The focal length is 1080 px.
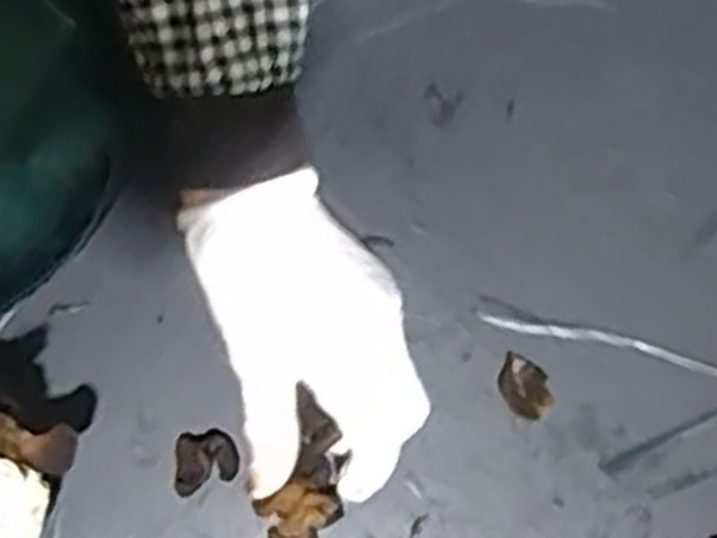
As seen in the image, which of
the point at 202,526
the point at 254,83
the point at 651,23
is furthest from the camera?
the point at 651,23

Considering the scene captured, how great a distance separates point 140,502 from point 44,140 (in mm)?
171

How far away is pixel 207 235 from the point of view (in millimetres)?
438

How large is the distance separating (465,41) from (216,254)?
186mm

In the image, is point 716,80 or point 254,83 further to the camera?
point 716,80

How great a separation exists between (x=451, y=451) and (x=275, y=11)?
0.717ft

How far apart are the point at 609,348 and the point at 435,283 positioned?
0.291ft

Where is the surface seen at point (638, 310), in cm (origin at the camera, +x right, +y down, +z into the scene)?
(13.6, 2.0, 52.2)

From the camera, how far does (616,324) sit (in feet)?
1.705

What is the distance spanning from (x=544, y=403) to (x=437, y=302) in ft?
0.229

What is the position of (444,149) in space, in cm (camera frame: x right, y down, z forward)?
(4.3, -5.9, 53.6)

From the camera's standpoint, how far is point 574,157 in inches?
20.96

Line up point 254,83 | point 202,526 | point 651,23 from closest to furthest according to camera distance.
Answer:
point 254,83 < point 202,526 < point 651,23

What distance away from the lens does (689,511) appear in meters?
0.504

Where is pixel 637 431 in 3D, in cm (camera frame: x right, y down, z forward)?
(13.2, 7.7, 51.1)

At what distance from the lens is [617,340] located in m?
0.519

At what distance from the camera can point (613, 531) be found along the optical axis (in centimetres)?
50.2

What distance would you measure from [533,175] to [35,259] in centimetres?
23.8

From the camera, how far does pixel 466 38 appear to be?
1.780 ft

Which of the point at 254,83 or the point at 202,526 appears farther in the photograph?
the point at 202,526

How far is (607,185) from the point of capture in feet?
1.743

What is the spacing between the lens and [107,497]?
49.7 cm

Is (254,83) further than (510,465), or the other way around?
(510,465)
